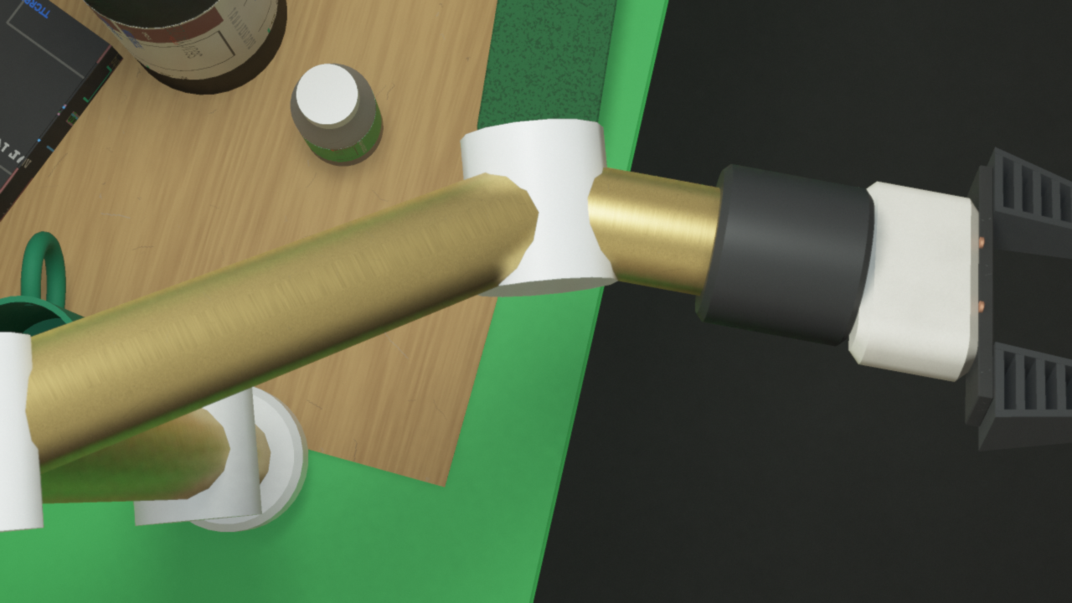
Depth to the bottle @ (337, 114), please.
Approx. 1.012 m

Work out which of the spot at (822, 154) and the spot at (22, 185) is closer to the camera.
The spot at (22, 185)

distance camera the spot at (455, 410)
Approx. 1.086 m

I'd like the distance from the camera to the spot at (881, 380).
Approx. 1.867 m

